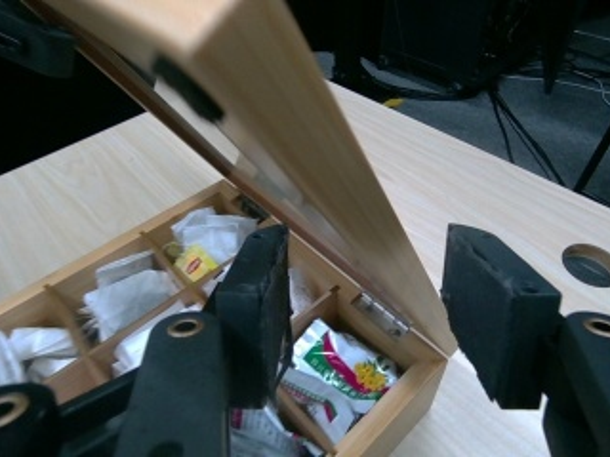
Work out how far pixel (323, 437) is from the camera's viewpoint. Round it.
20 centimetres, roughly.

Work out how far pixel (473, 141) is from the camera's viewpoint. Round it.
Approximately 151 centimetres.

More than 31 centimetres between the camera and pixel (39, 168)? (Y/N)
Y

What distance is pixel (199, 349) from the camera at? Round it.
I'd estimate 6 centimetres.

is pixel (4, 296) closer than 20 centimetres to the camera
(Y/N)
N

